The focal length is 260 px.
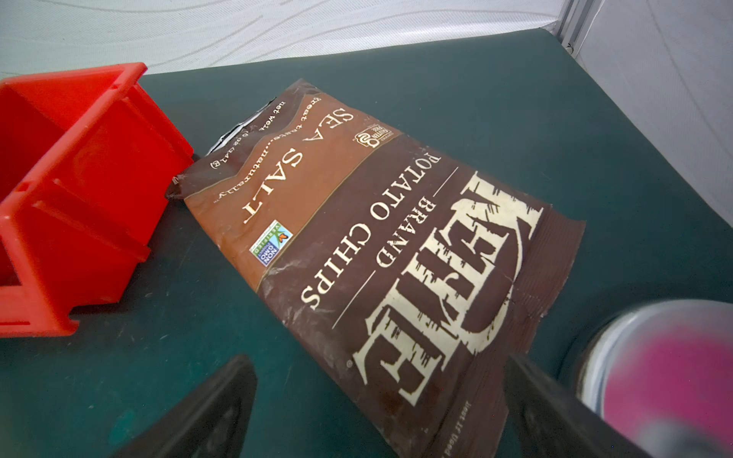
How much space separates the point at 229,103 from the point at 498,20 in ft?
1.230

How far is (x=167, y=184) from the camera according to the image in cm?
21.6

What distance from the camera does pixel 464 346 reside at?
141 millimetres

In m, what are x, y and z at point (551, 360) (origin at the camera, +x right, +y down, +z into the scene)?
(0.100, 0.073, 0.147)

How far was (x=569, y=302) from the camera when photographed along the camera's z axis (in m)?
0.164

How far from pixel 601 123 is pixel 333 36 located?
0.350 m

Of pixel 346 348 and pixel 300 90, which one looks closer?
pixel 346 348

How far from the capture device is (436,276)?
0.158 meters

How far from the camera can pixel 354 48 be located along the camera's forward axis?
15.16 inches

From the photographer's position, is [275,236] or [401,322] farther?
[275,236]

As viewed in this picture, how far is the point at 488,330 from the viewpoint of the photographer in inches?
5.73

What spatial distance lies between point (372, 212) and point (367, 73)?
0.250 metres

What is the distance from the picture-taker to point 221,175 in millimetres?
216

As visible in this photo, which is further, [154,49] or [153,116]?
[154,49]

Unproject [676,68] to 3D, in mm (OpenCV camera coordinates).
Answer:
(297, -143, 253)

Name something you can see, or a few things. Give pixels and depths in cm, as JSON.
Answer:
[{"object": "chips bag", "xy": [378, 360], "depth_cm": 13.8}]

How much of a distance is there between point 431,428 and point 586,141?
0.271 m

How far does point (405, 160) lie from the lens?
203 mm
